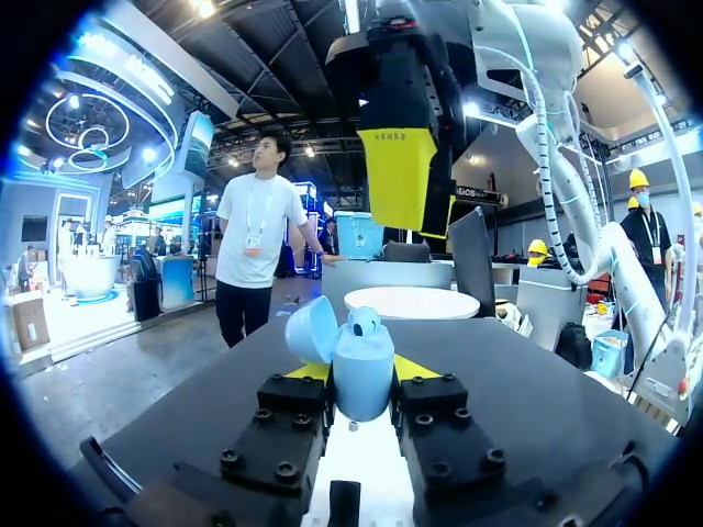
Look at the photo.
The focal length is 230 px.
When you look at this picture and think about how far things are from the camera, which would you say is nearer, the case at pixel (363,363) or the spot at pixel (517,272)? It looks like the case at pixel (363,363) is nearer.
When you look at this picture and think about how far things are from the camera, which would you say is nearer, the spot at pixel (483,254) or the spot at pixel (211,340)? It looks like the spot at pixel (483,254) is nearer.
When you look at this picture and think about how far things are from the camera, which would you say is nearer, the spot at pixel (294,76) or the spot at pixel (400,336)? It looks like the spot at pixel (400,336) is nearer.
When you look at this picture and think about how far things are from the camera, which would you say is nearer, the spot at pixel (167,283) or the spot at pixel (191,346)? It looks like the spot at pixel (191,346) is nearer.
